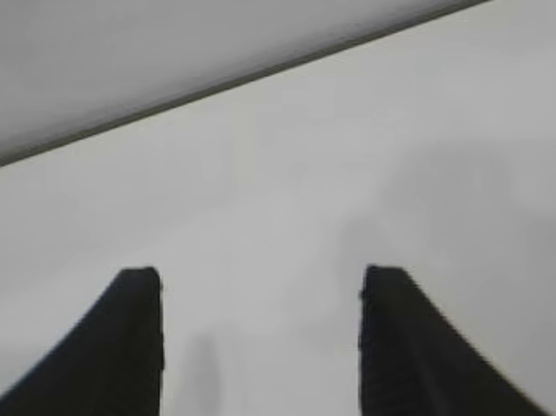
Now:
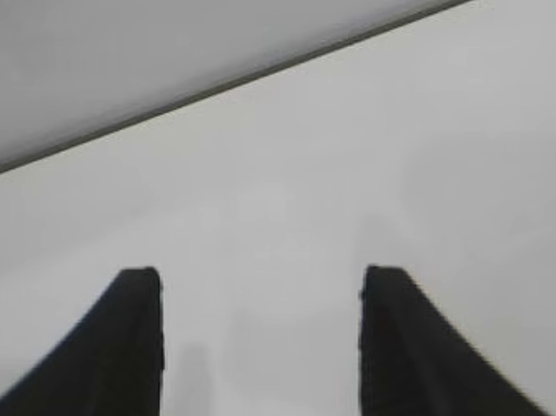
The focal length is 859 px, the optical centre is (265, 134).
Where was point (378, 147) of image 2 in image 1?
[386, 149]
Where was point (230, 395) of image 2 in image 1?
[229, 401]
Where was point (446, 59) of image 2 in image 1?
[458, 60]
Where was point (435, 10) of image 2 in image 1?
[447, 11]
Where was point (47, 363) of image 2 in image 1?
on the gripper
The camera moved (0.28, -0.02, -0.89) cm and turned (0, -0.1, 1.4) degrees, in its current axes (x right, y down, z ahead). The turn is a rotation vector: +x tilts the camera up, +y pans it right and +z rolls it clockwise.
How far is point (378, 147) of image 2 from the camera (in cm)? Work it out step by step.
In image 1: (386, 149)
Lens distortion: small
Corrected for the turn = (386, 149) rotated by (0, 0.1, -1.4) degrees = (388, 146)
Shift in x = 388 - 378 = 10 px
Pixels from centre = 388 - 265 = 123 px
Depth = (focal length * move right - pixels from centre * move ahead) / shift = (859 * 0.28 - 123 * (-0.89)) / 10 = (240.52 - (-109.47)) / 10 = 349.99 / 10 = 35.0 cm
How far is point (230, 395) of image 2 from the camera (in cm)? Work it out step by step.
In image 1: (229, 401)
Lens distortion: small
Corrected for the turn = (229, 401) rotated by (0, 0.1, -1.4) degrees = (237, 402)
Shift in x = 237 - 230 = 7 px, too small to triangulate
Depth by eye: about 29.6 cm
